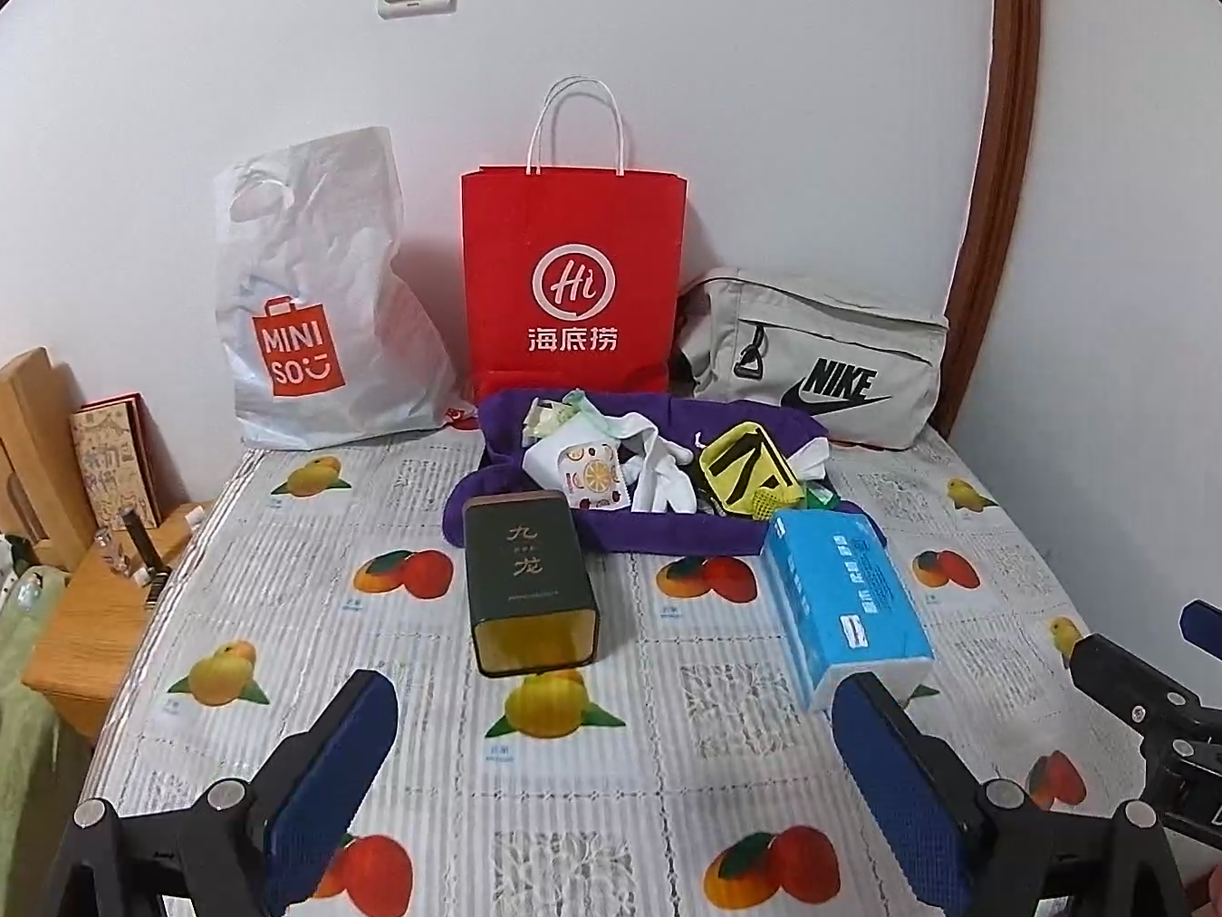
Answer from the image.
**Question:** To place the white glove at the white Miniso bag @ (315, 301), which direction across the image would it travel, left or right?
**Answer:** left

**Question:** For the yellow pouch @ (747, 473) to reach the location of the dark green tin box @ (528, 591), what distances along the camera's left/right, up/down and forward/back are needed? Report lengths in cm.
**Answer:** 17.5 to the left, 8.7 down and 15.6 back

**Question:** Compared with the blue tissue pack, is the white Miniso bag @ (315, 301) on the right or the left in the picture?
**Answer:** left

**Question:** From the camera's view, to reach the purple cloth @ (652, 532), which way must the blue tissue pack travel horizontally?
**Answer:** left

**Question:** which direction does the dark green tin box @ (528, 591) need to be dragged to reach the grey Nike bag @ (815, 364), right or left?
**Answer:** right

